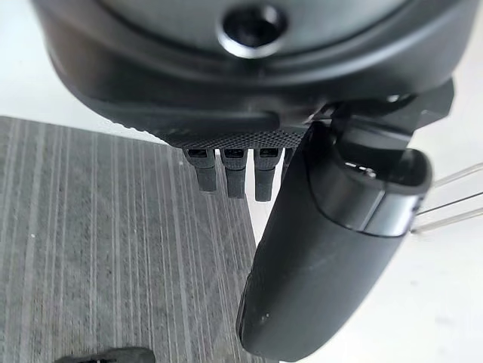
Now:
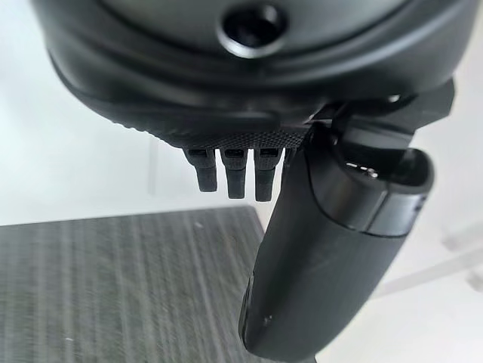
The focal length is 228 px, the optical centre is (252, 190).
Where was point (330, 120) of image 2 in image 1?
on the gripper
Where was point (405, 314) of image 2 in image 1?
hidden
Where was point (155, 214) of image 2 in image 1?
[137, 141]
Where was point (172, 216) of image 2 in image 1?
[154, 147]
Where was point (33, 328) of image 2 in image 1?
out of view
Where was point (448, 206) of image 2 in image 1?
hidden
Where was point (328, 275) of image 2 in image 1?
on the gripper
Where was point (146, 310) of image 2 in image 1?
[116, 226]
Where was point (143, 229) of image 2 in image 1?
[122, 152]
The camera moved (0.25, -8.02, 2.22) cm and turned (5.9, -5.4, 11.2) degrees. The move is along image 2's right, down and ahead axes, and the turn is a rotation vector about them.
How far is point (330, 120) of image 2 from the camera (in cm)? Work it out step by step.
In image 1: it moves with the camera, so can't triangulate
Estimated depth ≈ 6.0 cm
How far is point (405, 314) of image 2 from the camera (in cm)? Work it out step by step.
In image 1: hidden, so can't triangulate
Estimated depth ≈ 43.0 cm
